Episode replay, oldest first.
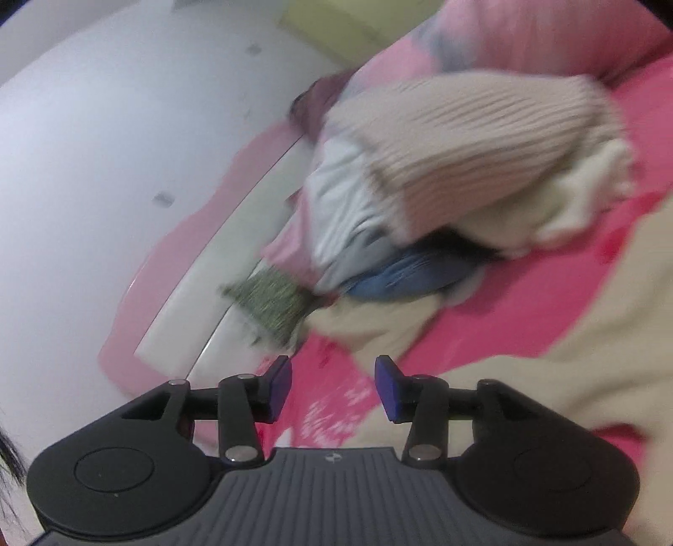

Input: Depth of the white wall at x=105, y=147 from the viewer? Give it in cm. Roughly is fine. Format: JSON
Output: {"estimate_cm": 99}
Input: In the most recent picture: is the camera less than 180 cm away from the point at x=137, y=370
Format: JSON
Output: {"estimate": true}
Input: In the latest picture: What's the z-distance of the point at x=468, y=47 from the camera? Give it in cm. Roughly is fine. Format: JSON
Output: {"estimate_cm": 38}
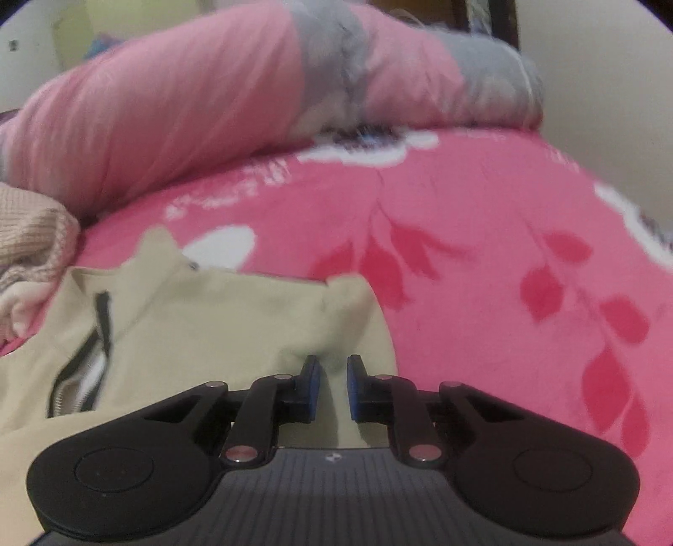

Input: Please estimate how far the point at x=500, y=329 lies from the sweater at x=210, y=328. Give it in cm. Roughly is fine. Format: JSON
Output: {"estimate_cm": 19}
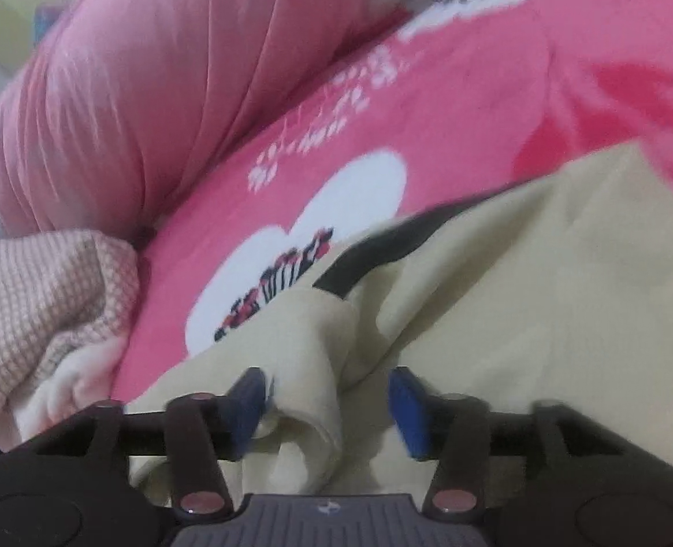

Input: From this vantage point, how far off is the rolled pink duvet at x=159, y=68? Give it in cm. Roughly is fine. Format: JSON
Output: {"estimate_cm": 37}
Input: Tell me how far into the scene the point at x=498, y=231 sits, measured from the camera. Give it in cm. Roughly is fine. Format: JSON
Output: {"estimate_cm": 14}
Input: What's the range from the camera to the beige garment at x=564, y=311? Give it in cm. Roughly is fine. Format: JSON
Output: {"estimate_cm": 11}
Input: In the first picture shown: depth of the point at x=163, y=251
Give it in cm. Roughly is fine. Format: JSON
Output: {"estimate_cm": 101}
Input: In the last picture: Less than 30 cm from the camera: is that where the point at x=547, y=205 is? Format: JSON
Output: {"estimate": true}
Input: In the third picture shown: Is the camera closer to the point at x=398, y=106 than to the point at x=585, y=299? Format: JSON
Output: {"estimate": false}
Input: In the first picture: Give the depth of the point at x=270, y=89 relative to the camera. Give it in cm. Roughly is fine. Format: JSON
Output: {"estimate_cm": 151}
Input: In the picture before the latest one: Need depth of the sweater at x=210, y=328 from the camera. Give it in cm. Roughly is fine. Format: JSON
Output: {"estimate_cm": 20}
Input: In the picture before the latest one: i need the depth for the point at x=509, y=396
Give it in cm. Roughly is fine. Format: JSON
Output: {"estimate_cm": 14}
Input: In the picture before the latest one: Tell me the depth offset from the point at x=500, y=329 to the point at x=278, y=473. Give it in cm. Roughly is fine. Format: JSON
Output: {"estimate_cm": -12}
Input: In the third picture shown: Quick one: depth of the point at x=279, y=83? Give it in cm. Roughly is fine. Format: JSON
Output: {"estimate_cm": 42}
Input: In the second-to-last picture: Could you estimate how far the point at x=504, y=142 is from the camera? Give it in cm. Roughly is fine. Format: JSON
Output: {"estimate_cm": 43}
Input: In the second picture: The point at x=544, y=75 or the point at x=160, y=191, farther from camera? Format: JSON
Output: {"estimate": "point at x=544, y=75"}
